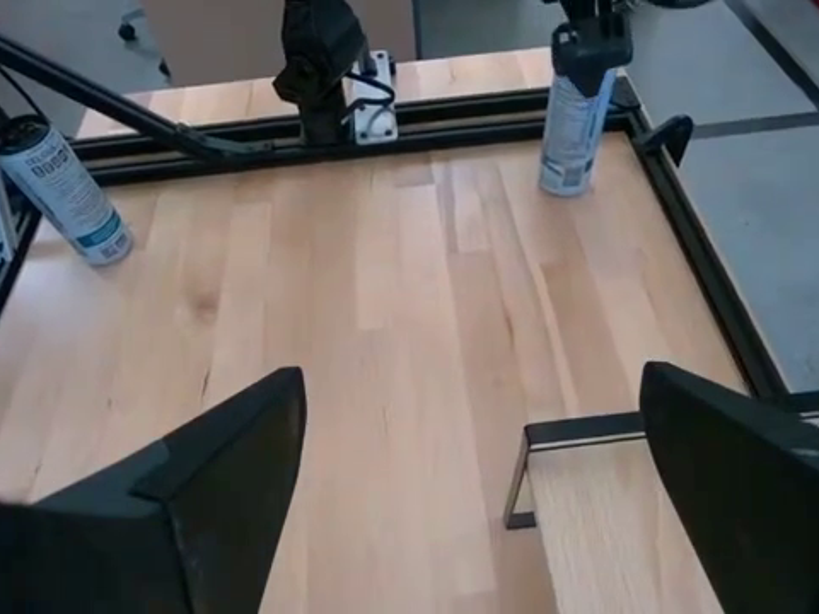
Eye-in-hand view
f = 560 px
how wide the can at pixel 29,145 is?
5.6 centimeters

Where along the depth axis is the can at pixel 29,145, counting from the camera?
48.5 centimeters

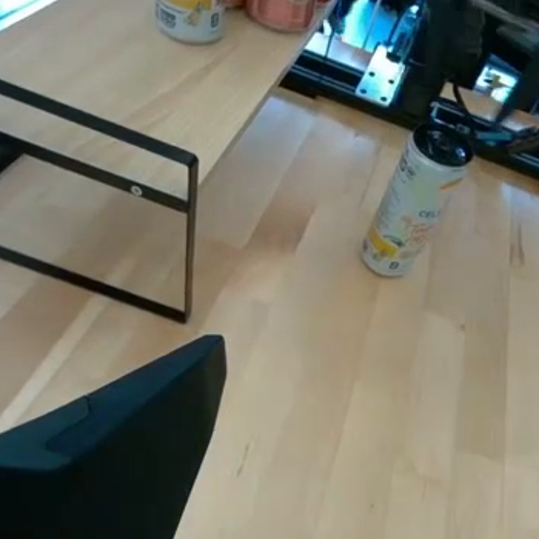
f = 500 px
how wide the lid at pixel 439,140 is?
5.2 centimeters

Where along the depth axis is the lid at pixel 439,140, counting from the camera?
42.1 centimeters

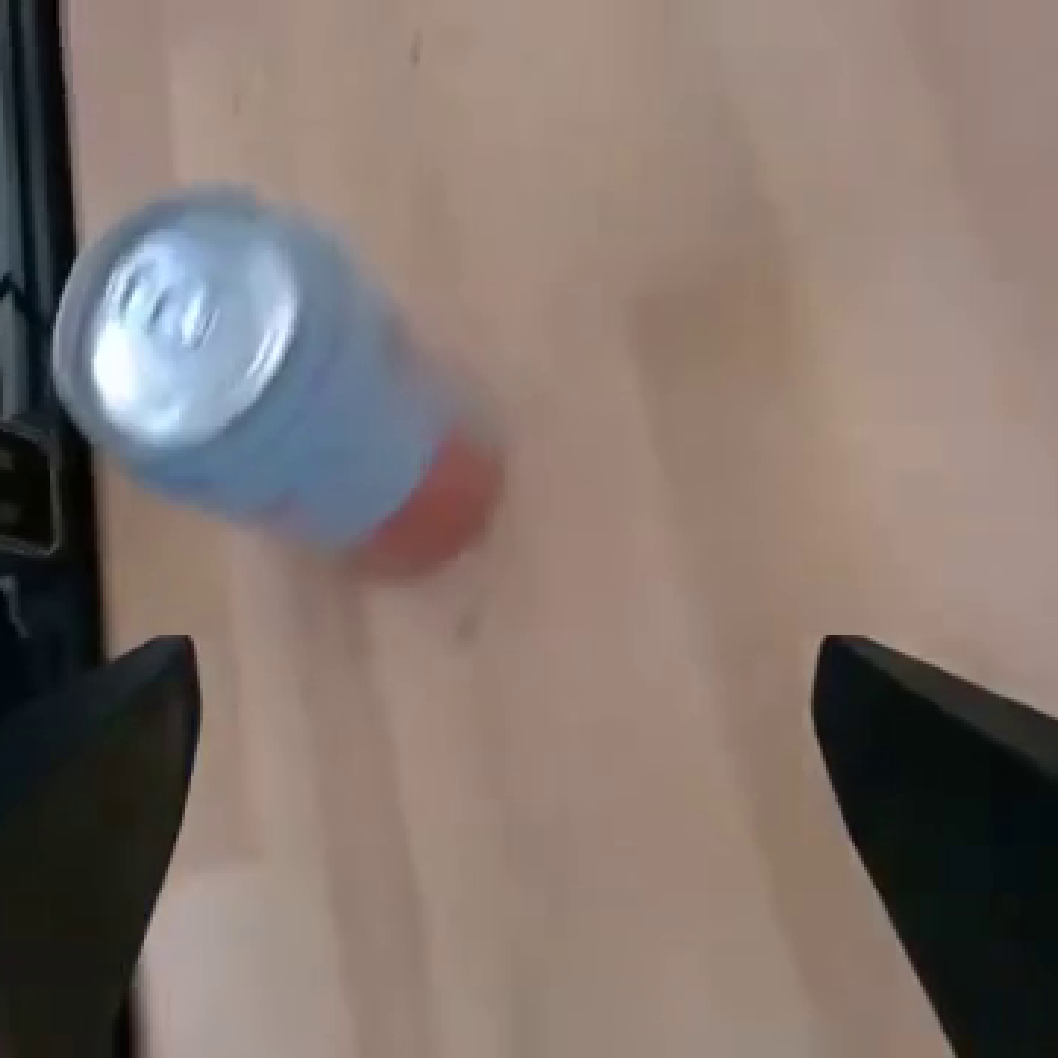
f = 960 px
Where along the depth axis is the lid at pixel 174,327, counting from the camera?
18.1 centimeters

